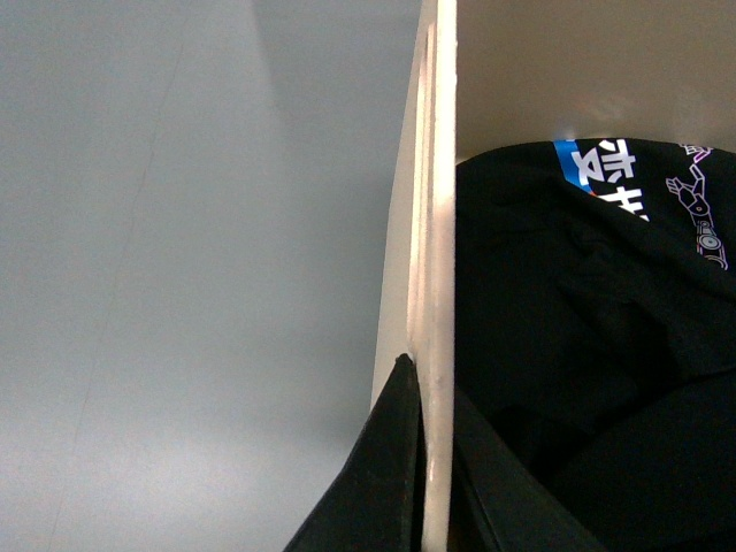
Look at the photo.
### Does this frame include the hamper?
yes

